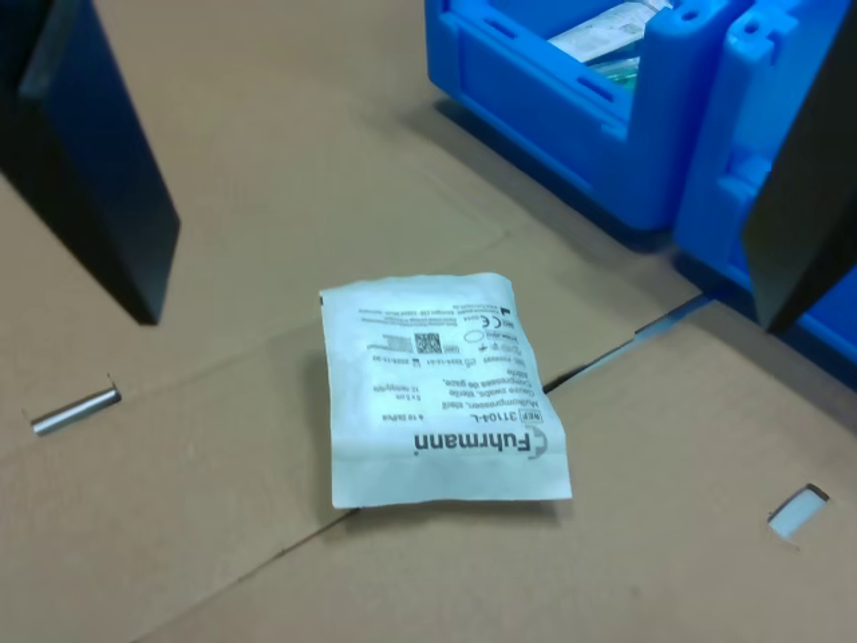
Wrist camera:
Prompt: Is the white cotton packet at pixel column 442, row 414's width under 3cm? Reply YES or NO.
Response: NO

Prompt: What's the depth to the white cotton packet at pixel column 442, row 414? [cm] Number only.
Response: 24.9

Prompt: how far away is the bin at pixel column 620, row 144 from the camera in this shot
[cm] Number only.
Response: 33.2

